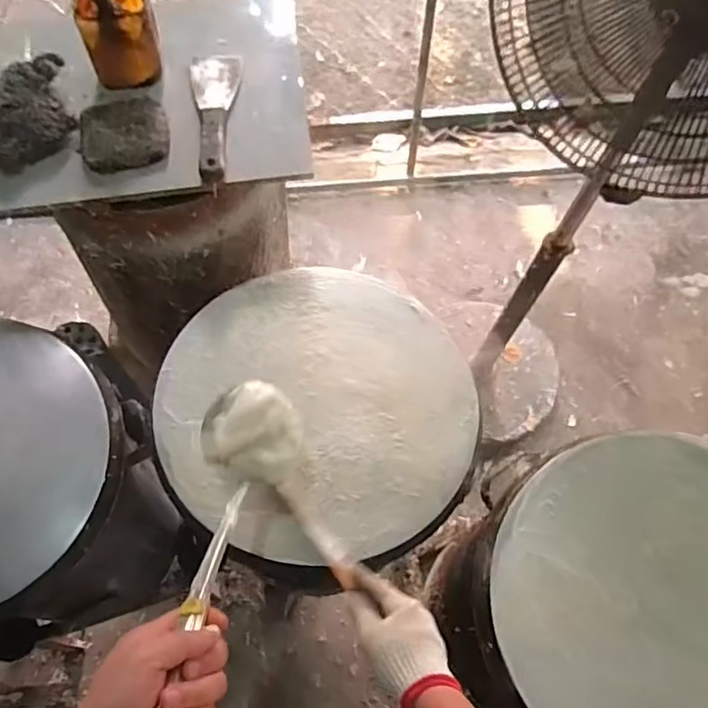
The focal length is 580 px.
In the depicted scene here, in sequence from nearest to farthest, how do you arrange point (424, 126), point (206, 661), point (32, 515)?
point (206, 661) < point (32, 515) < point (424, 126)

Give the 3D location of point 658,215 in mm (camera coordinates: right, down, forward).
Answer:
(907, -391, 2002)

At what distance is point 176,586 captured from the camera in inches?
41.59

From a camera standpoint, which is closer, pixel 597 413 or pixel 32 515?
pixel 32 515

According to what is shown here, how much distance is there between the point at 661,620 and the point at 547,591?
0.116 meters

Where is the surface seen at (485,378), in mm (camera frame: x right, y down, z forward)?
(331, 79, 1569)

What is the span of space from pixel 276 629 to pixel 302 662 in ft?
0.341

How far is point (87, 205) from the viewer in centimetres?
74.7

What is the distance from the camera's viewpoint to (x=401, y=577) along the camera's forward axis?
1.413 m

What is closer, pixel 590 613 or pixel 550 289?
pixel 590 613

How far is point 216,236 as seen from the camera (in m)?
0.835

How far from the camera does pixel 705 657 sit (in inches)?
23.62

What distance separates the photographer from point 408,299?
2.688 ft

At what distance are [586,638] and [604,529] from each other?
11.9 centimetres

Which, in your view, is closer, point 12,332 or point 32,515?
point 32,515

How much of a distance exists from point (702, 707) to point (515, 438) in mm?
1036

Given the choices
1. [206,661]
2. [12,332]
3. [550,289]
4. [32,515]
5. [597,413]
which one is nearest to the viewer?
[206,661]

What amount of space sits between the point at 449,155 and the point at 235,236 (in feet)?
4.630

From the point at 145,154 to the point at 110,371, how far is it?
0.384 m

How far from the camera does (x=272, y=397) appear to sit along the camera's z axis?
1.747 ft

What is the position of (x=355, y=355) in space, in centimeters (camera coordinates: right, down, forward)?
(-0.2, 0.8, 74.3)

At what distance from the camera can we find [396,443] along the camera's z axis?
2.288 ft

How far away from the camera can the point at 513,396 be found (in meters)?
1.639
